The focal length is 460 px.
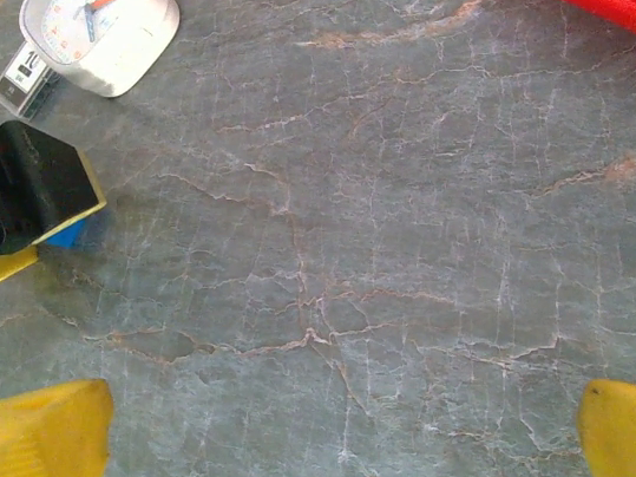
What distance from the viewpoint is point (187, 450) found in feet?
0.76

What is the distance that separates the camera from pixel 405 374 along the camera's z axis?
0.19 meters

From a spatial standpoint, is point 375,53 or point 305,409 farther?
point 375,53

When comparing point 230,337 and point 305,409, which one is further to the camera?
point 230,337

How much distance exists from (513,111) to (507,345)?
0.10 metres

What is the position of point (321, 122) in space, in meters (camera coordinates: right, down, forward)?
(0.002, -0.063, 0.247)

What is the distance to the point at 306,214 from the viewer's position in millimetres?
236

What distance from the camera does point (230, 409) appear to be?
0.23 m

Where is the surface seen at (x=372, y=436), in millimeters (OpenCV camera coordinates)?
(23, 83, 193)

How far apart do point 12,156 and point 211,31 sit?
0.476ft

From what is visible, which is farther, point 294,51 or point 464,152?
point 294,51

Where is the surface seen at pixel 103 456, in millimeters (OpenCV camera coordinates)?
(-42, 43, 94)

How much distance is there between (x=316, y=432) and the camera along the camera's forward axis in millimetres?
204

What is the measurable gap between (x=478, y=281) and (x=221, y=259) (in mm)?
135

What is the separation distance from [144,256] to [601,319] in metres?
0.24

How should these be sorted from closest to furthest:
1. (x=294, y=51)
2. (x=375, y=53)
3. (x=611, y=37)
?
(x=611, y=37)
(x=375, y=53)
(x=294, y=51)

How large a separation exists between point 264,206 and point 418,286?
9.5cm

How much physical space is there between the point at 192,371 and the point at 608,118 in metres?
0.23

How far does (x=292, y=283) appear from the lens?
0.23m

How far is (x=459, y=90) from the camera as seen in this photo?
0.709 feet

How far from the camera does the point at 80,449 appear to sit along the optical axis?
0.283 feet

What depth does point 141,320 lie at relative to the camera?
0.27 metres

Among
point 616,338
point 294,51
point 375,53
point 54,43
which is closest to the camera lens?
point 616,338
